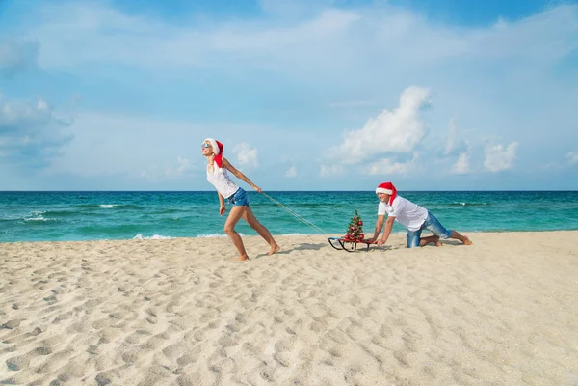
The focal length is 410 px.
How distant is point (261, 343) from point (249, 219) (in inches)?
144

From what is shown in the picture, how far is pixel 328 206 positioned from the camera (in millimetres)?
32625

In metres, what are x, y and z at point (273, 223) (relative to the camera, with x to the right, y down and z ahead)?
(-0.69, 1.31, 17.72)

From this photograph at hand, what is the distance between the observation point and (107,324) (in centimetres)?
408

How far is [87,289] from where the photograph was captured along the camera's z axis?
531cm

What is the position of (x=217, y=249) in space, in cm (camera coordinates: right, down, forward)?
(-152, 119, 865)

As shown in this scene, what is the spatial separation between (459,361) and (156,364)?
2522mm

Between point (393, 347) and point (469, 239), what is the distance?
7.11 meters

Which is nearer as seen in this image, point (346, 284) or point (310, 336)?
point (310, 336)

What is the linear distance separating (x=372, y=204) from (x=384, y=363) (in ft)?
117

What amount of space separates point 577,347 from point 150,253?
23.2ft

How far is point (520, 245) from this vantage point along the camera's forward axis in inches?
344

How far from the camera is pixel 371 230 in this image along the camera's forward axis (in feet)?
50.2

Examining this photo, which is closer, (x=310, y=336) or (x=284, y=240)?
(x=310, y=336)

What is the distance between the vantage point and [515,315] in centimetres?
456

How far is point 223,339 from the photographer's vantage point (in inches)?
148

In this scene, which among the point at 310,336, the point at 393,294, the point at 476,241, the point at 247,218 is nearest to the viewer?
the point at 310,336

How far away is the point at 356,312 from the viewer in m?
4.52

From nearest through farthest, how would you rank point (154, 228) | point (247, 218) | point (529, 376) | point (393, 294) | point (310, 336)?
1. point (529, 376)
2. point (310, 336)
3. point (393, 294)
4. point (247, 218)
5. point (154, 228)

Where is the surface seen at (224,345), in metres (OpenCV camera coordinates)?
(-0.57, 1.36, 3.64)

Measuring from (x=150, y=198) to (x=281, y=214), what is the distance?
34017mm

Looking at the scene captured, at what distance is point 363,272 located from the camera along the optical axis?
6.29 meters

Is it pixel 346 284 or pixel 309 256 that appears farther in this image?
pixel 309 256
